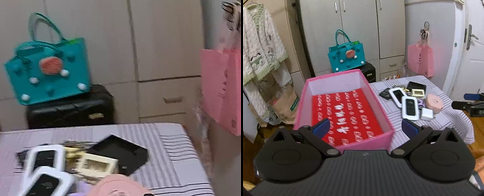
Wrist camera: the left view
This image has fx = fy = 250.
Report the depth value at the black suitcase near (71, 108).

96 centimetres, roughly.

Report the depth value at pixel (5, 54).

106 centimetres, roughly.

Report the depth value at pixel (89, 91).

105 centimetres, roughly.

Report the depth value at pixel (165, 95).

125 centimetres, roughly.

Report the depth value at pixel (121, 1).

106 centimetres, roughly.

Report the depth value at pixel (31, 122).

95 centimetres, roughly.

